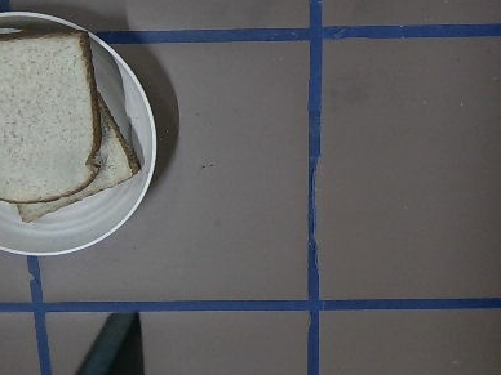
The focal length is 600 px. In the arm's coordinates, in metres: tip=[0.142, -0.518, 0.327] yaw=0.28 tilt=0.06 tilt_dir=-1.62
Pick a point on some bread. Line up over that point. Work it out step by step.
Bread: pixel (20, 89)
Where the gripper would land: (299, 109)
Offset right in the image ≈ -0.208 m
Offset up in the image ≈ 0.028 m
Image right, in the arm's axes = (cos(yaw), sin(yaw)) = (cos(0.28), sin(0.28)) = (0.961, 0.276)
Image up, in the arm's axes = (-sin(yaw), cos(yaw)) = (-0.276, 0.961)
Move = offset right · image right + offset up · image up = -0.208 · (0.961, 0.276) + 0.028 · (-0.276, 0.961) = (-0.208, -0.031) m
New position = tip + move = (0.142, -0.518) + (-0.208, -0.031) = (-0.066, -0.549) m
Distance to move = √((-0.208)² + (-0.031)²) = 0.210 m
Already lined up (within 0.02 m)? 0.210 ≥ 0.02, so no
